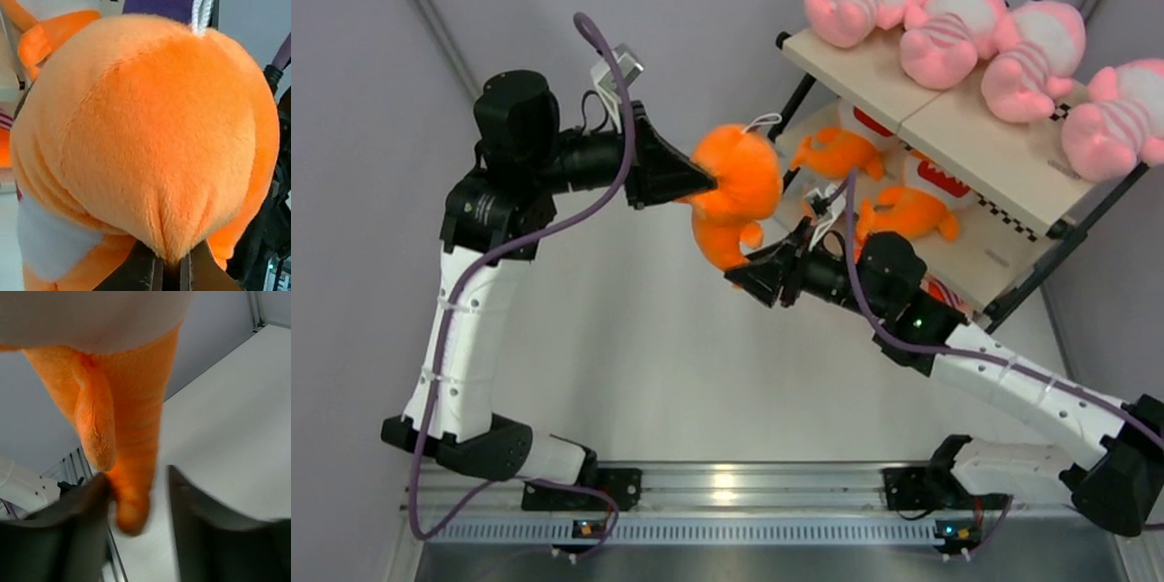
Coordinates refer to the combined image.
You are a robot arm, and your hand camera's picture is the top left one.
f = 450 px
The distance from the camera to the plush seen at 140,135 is 115 millimetres.
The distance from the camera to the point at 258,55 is 867 millimetres.
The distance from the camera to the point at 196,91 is 122 millimetres.
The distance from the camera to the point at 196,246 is 117 millimetres.
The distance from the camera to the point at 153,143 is 114 millimetres.
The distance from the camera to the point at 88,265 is 134 millimetres.
